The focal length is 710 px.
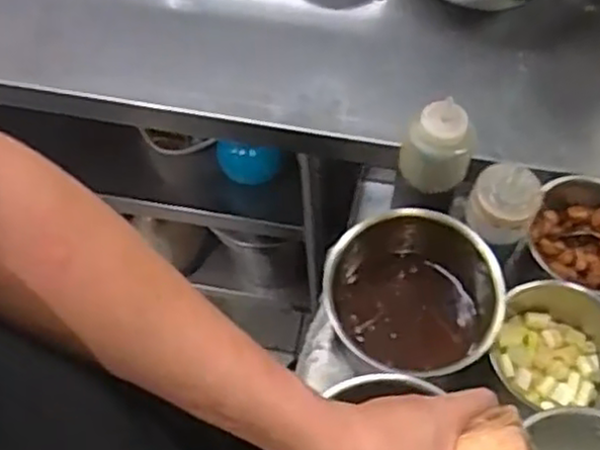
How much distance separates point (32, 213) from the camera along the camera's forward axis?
36.0cm

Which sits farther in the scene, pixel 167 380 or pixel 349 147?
pixel 349 147

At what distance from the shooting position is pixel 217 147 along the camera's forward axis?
105.9cm

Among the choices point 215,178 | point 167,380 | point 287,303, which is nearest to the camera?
point 167,380

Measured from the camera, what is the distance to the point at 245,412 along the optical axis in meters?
0.422

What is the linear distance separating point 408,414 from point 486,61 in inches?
18.85

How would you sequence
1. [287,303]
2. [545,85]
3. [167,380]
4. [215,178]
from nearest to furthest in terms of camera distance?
[167,380] < [545,85] < [215,178] < [287,303]

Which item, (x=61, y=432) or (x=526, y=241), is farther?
(x=526, y=241)

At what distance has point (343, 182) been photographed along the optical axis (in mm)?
961

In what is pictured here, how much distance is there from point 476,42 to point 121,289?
57.6cm

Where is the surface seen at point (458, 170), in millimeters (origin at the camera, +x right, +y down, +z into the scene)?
(143, -50, 636)

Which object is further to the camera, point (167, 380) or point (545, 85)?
point (545, 85)

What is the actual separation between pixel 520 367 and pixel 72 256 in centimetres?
46.5

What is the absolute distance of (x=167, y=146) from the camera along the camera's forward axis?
108.5 cm

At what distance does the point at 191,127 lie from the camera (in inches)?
31.33

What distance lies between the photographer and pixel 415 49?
0.818 meters

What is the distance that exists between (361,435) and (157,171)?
765 millimetres

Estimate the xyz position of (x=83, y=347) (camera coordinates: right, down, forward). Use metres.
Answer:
(-0.116, 0.065, 0.395)

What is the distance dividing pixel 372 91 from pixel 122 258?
1.593 ft

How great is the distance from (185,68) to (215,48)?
4.7 centimetres

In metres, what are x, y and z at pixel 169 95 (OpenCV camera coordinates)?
(-0.145, -0.145, 0.787)

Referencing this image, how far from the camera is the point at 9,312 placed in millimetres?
364

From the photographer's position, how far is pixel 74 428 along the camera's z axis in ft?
1.211
